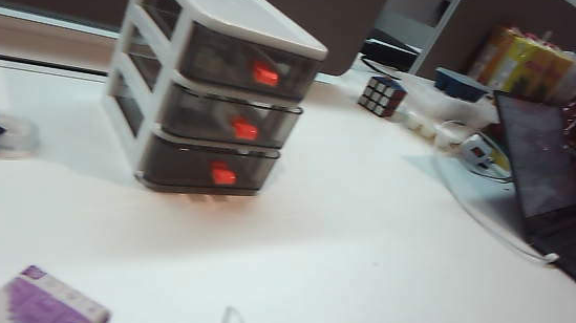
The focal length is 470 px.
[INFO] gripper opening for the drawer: 4 cm
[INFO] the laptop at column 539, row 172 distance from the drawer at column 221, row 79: 58 cm
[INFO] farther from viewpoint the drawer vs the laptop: the laptop
